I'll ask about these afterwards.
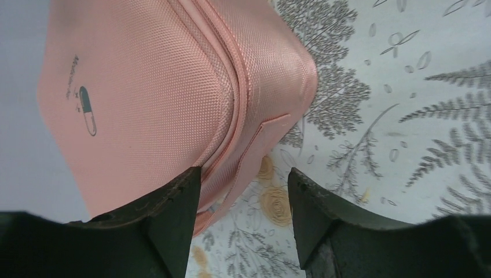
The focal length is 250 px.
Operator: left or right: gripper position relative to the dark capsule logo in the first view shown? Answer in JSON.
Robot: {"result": "right"}
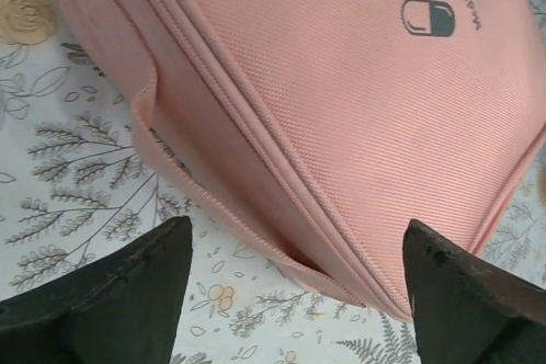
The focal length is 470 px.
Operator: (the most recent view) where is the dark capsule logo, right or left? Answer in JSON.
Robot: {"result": "right"}
